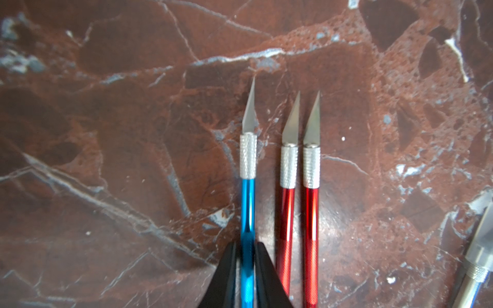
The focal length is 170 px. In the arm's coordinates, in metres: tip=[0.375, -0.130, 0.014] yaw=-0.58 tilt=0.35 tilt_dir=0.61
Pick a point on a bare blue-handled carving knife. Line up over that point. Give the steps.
Bare blue-handled carving knife: pixel (247, 208)
Where the gripper would land: (245, 250)
Offset right in the image ~ 0.001 m
Offset up in the image ~ 0.024 m
Image right, in the arm's axes = (cos(yaw), sin(yaw)) = (cos(-0.58), sin(-0.58)) = (0.836, -0.548)
Image up, in the arm's axes = (-sin(yaw), cos(yaw)) = (0.548, 0.836)
Move = offset right * image right + offset up * image up = 0.001 * (0.836, -0.548) + 0.024 * (0.548, 0.836) = (0.014, 0.020) m
New position = tip + move = (0.375, -0.130) + (0.014, 0.020) = (0.389, -0.110) m
Length of the move = sqrt(0.014**2 + 0.020**2) = 0.024 m
Lined up to begin with (within 0.02 m)? 0.024 >= 0.02, so no
